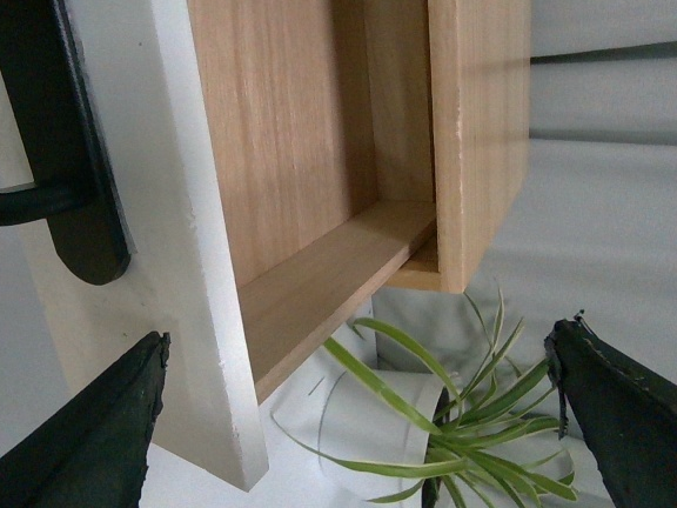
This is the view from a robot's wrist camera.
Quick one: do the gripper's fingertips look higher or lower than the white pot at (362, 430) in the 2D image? Higher
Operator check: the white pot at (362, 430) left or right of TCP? Right
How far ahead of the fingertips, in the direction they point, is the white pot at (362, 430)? 252 millimetres
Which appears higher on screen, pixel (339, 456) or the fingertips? The fingertips
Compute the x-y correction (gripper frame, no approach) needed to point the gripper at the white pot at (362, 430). Right by 57 millimetres, down by 368 millimetres
